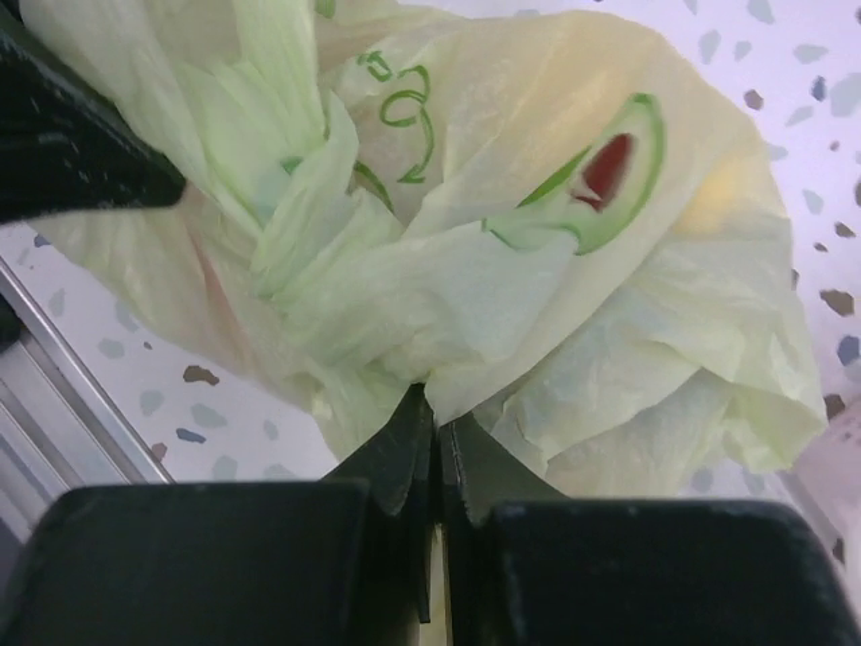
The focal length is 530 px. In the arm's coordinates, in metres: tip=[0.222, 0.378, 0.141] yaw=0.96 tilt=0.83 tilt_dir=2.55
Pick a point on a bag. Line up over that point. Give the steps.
Bag: at (513, 214)
Spot straight below the gripper: (444, 355)
Error right in the picture: about 0.020 m
Error up in the picture: about 0.048 m
Picture right, in the arm's axes = (cos(yaw), sin(yaw)) = (cos(0.96), sin(0.96)) = (0.574, 0.819)
Picture up, in the arm's axes = (-sin(yaw), cos(yaw)) = (-0.819, 0.574)
Move = error right * picture right + error up * picture up = 0.020 * (0.574, 0.819) + 0.048 * (-0.819, 0.574) = (-0.028, 0.044) m
Target = tip + move = (0.222, 0.378) + (-0.028, 0.044) = (0.194, 0.422) m
Distance to move = sqrt((-0.028)^2 + 0.044^2) = 0.052 m
Lined up before the move (within 0.02 m)? 0.052 >= 0.02, so no
